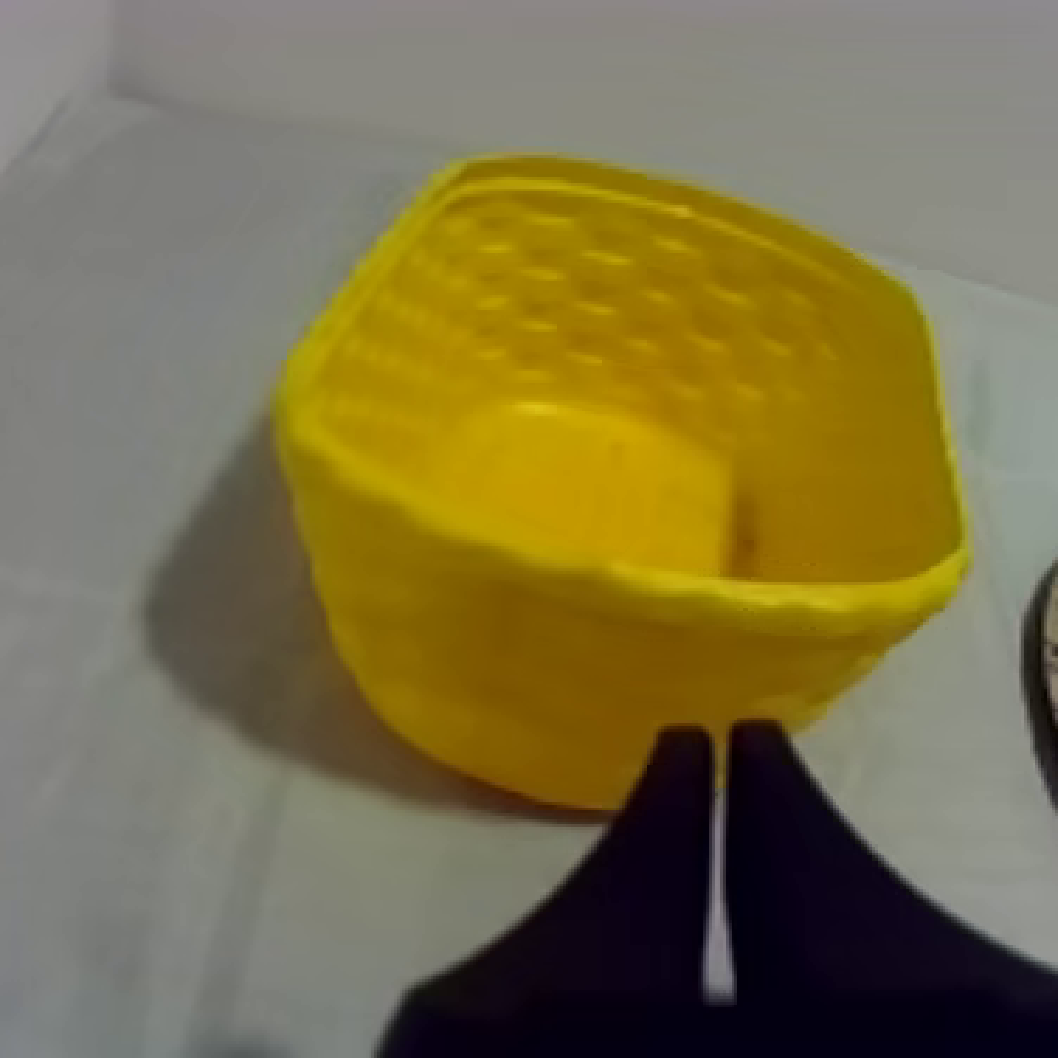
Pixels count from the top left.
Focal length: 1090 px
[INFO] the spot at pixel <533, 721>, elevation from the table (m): 0.05
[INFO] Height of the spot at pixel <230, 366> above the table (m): 0.00
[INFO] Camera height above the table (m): 0.28
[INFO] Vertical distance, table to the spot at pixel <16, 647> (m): 0.00
